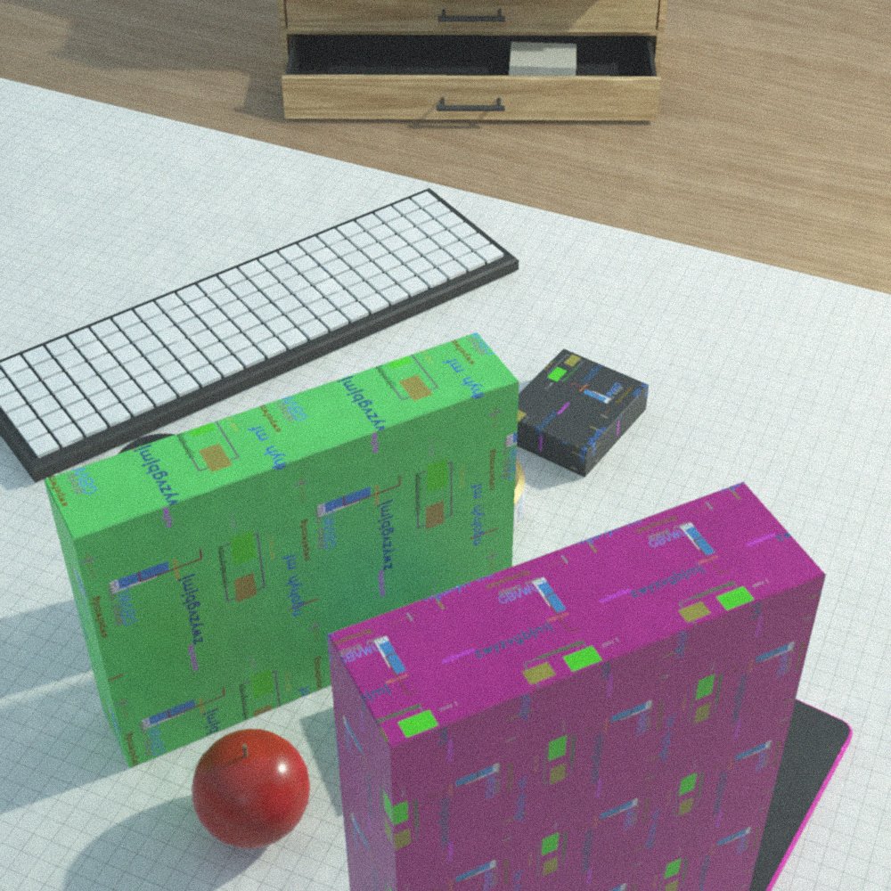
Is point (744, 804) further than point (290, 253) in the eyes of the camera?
No

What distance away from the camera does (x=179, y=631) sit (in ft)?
2.874

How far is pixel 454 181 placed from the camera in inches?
105.46

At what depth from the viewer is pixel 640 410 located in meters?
1.152

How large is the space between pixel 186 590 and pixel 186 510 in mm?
60

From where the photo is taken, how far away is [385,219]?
1315 millimetres

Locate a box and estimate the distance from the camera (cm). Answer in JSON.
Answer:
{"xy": [283, 537], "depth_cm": 86.9}

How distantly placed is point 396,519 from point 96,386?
0.356 m

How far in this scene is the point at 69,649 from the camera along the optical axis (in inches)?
39.34

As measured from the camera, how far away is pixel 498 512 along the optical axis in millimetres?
948

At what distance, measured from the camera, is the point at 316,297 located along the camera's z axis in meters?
1.238

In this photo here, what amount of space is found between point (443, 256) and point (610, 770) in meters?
0.695

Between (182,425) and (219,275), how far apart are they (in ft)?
0.533

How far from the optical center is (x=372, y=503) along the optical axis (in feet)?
2.911

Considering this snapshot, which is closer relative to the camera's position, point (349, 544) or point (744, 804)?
point (744, 804)

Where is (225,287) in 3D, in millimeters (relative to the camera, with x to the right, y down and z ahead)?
(-178, -128, 1253)

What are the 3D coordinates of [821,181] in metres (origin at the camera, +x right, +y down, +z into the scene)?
(0.649, -0.456, 2.673)

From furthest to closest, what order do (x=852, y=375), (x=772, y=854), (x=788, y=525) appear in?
(x=852, y=375)
(x=788, y=525)
(x=772, y=854)
